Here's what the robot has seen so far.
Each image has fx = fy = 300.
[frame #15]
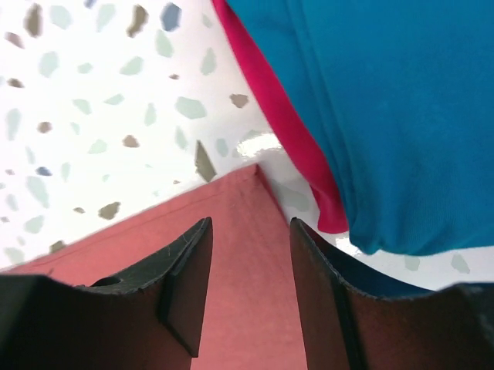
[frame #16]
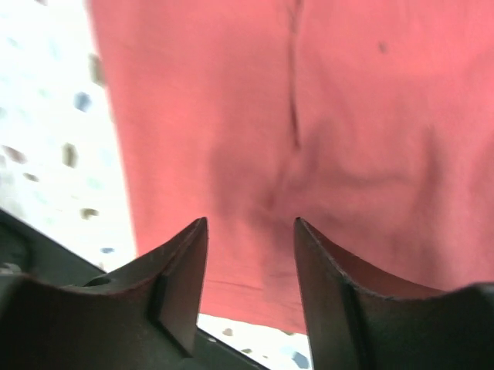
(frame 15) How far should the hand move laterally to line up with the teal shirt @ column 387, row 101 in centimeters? 4.7 right
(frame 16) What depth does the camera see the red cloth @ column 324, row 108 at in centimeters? 15.7
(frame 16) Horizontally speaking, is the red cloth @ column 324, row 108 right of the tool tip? Yes
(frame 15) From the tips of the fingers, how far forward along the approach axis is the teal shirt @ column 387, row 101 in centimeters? 0.7
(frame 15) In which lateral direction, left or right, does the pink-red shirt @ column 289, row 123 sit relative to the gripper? right
